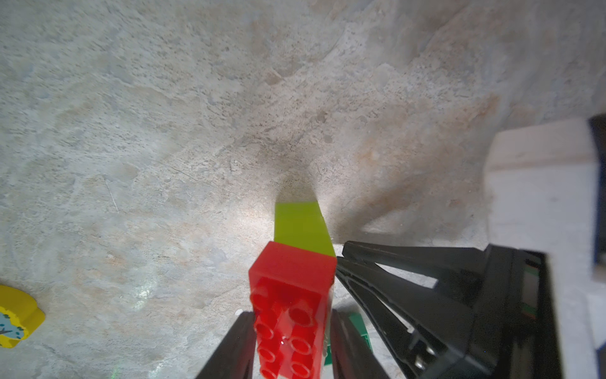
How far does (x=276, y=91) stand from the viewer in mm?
120

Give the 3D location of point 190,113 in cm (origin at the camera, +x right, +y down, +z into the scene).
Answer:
(-6.1, -4.6, 12.3)

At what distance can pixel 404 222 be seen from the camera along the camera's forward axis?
16.2 cm

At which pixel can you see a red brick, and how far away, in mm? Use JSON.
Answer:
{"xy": [292, 295], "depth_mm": 79}

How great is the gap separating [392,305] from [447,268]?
0.035 metres

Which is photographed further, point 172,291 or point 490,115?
point 172,291

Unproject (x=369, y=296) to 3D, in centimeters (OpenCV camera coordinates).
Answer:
(5.1, 6.2, 14.4)

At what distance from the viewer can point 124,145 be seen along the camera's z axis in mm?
128

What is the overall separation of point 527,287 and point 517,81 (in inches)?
4.22

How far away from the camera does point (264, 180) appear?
143 mm

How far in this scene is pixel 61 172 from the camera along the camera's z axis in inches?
5.23

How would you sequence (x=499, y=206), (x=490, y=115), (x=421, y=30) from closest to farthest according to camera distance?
(x=499, y=206), (x=421, y=30), (x=490, y=115)

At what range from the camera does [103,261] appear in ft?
0.539

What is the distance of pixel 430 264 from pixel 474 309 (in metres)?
0.029

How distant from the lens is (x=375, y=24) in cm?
10.8

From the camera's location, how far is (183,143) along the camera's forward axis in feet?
0.426

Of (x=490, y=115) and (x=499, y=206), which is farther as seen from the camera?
(x=490, y=115)

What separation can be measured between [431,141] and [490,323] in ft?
0.313
